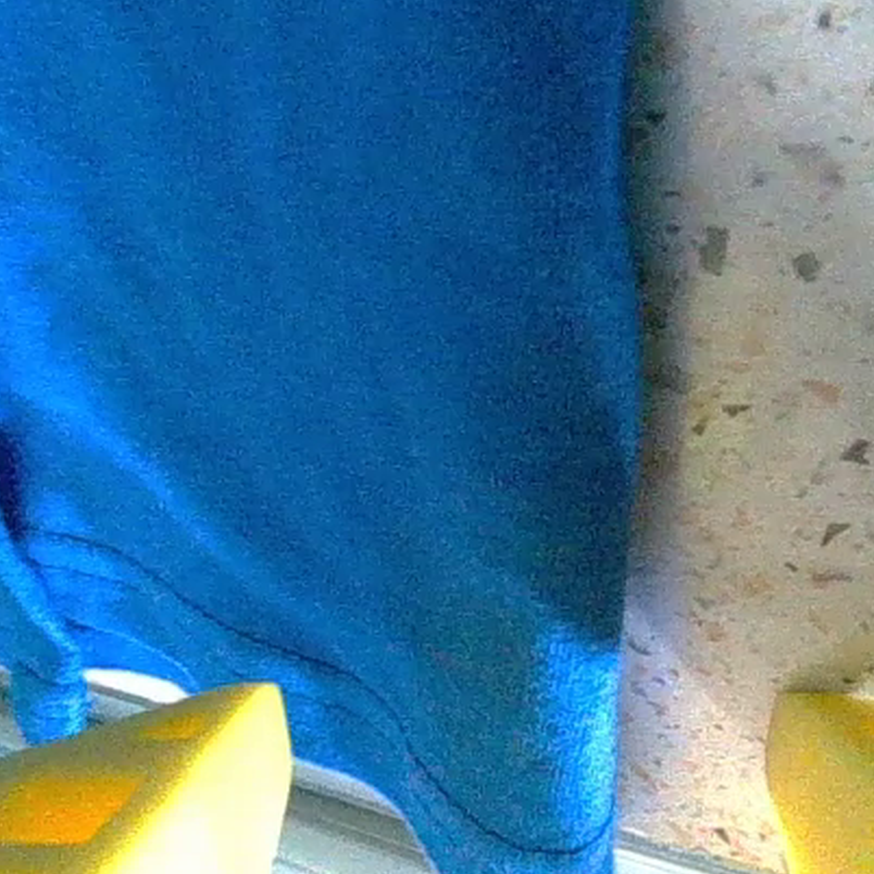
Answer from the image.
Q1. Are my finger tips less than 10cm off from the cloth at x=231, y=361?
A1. Yes.

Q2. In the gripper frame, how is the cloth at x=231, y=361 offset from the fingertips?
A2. 3.3cm to the left; 3.5cm up; 1.9cm forward.

